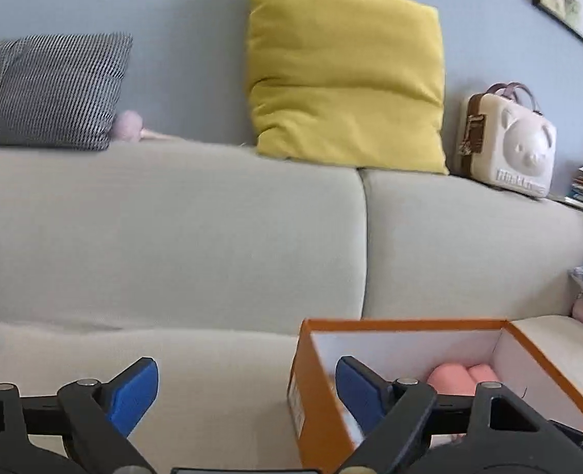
Query: how far is the beige sofa seat at (x=193, y=356) from the orange box at (x=314, y=397) in real life
Use a full sentence.
Result: The distance separating the orange box at (x=314, y=397) and the beige sofa seat at (x=193, y=356) is roughly 200 mm.
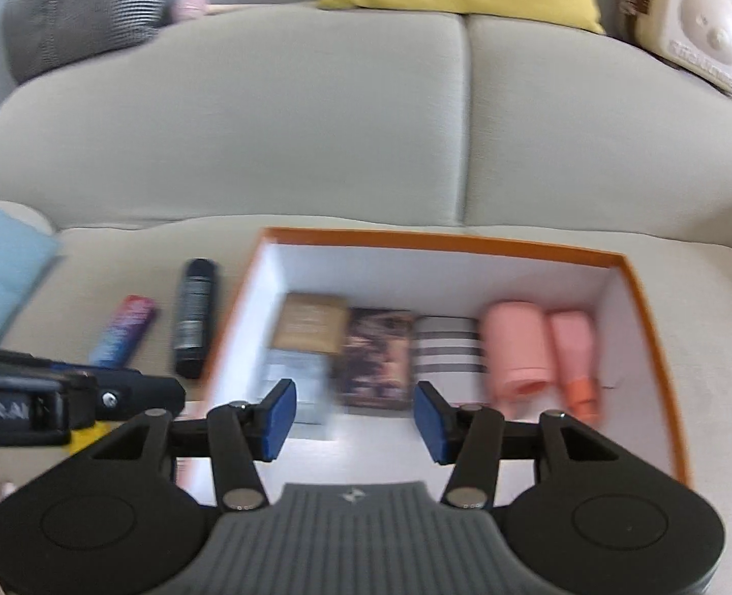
Query: how far is the orange box at (x=632, y=281) from the spot at (x=559, y=73) in real life
Use a full sentence.
Result: The distance separating the spot at (x=559, y=73) and the orange box at (x=632, y=281) is roughly 275 mm.
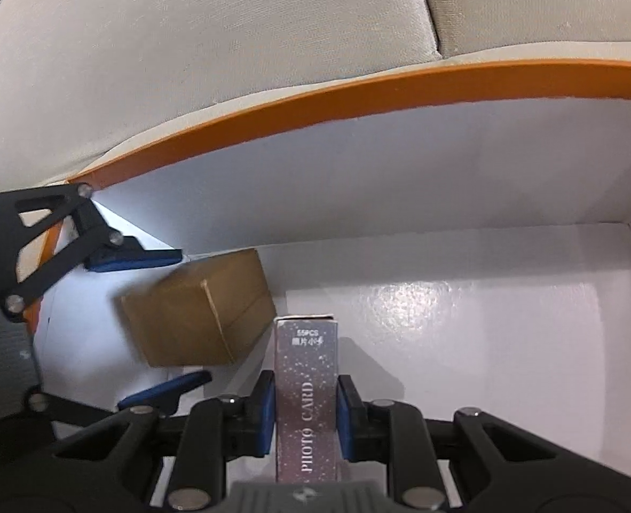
Query: how far is the photo card box at (x=307, y=399) from the spot at (x=518, y=468) in real life
Use a full sentence.
Result: The distance separating the spot at (x=518, y=468) and the photo card box at (x=307, y=399) is roughly 79 mm.
